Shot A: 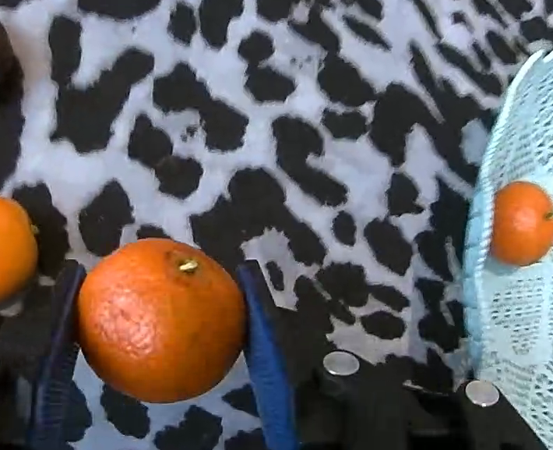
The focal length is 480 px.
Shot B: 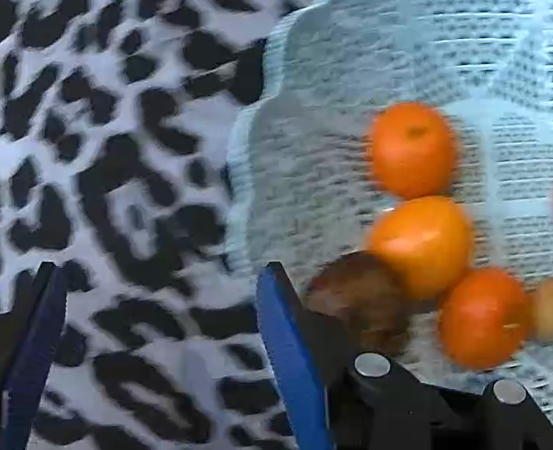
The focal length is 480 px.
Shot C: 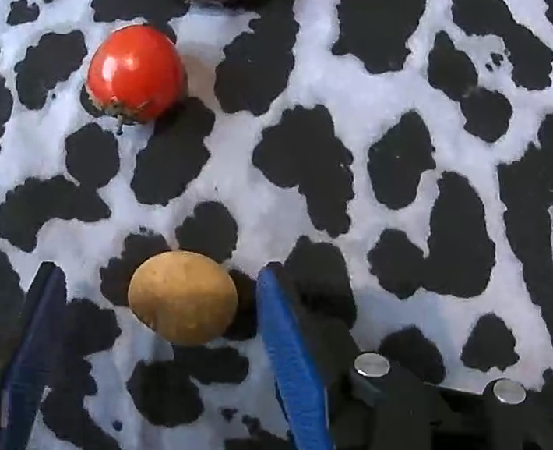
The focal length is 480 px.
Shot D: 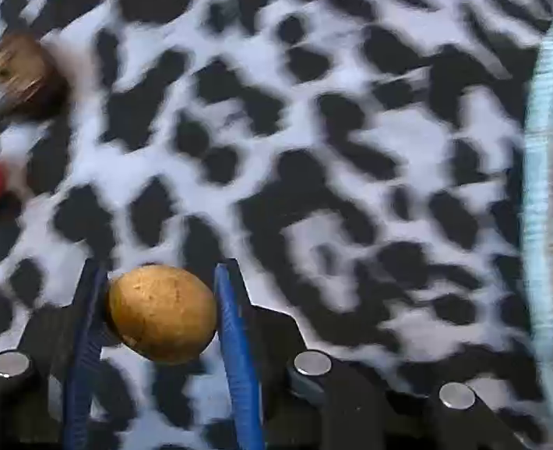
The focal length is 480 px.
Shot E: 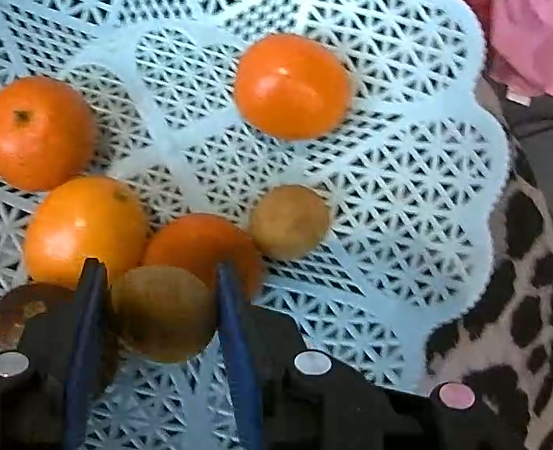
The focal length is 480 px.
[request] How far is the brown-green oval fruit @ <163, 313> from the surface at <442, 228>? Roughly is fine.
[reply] ~10cm
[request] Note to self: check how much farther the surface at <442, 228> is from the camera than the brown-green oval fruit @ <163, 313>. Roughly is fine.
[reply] ~5cm
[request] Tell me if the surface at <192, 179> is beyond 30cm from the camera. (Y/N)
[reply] N
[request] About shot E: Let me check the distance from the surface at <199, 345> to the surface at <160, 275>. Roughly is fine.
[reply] ~2cm
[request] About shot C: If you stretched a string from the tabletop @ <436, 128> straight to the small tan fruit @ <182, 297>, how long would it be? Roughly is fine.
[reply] ~9cm
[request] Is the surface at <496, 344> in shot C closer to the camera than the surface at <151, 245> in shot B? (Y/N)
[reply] Y
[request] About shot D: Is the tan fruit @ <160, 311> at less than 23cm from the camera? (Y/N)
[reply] Y
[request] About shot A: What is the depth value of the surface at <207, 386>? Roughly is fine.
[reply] ~10cm
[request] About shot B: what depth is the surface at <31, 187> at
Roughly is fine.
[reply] ~23cm
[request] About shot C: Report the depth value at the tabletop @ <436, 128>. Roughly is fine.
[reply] ~14cm
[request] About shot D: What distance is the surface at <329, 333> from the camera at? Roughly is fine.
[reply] ~18cm
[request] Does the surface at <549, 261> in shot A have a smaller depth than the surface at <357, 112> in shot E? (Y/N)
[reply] N
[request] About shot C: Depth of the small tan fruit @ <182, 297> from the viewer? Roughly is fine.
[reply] ~11cm
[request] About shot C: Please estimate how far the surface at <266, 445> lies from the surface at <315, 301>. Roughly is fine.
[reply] ~5cm
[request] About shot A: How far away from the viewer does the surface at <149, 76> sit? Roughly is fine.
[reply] ~18cm
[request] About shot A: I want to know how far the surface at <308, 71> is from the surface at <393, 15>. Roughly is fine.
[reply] ~6cm
